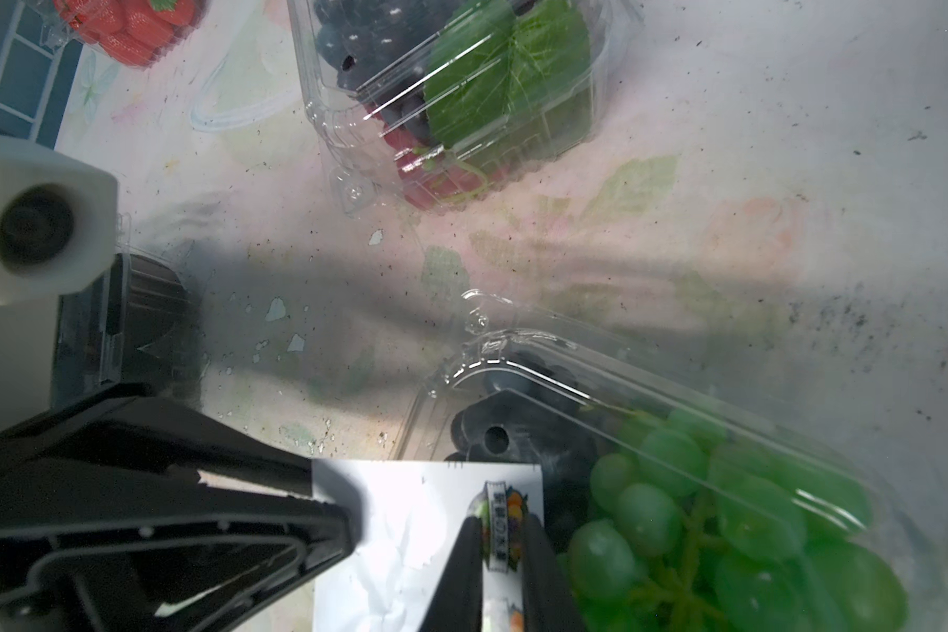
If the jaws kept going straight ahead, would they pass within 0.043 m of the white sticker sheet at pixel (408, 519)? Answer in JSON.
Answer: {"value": true}
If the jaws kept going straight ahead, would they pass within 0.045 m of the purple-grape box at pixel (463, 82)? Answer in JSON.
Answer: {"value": false}
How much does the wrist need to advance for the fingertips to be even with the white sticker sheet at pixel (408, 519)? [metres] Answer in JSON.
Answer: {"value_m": 0.011}
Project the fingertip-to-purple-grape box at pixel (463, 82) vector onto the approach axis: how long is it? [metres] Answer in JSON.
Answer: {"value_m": 0.112}
